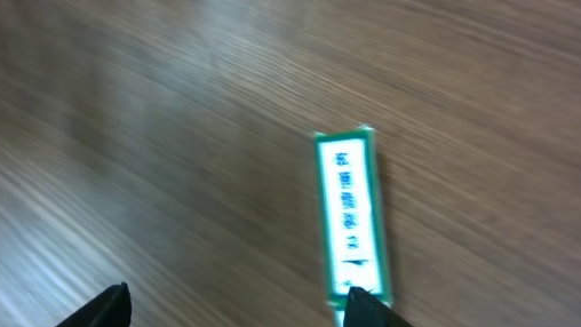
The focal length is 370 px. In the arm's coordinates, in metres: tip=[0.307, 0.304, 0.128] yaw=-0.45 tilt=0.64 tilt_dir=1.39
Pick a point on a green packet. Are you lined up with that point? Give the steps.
Green packet: pixel (356, 253)
Going straight down, the gripper lands at: (280, 265)
Gap right in the image ≈ 0.043 m
Gap up in the image ≈ 0.008 m
Image right, in the arm's axes = (cos(yaw), sin(yaw)) = (cos(-0.45), sin(-0.45)) = (0.900, -0.435)
Image up, in the arm's axes = (-sin(yaw), cos(yaw)) = (0.435, 0.900)
Move = gap right * image right + gap up * image up = 0.043 * (0.900, -0.435) + 0.008 * (0.435, 0.900) = (0.042, -0.012) m
New position = tip + move = (0.307, 0.304) + (0.042, -0.012) = (0.349, 0.292) m
Length of the move = sqrt(0.042^2 + (-0.012)^2) = 0.044 m
Lined up (within 0.02 m)? 0.044 >= 0.02, so no
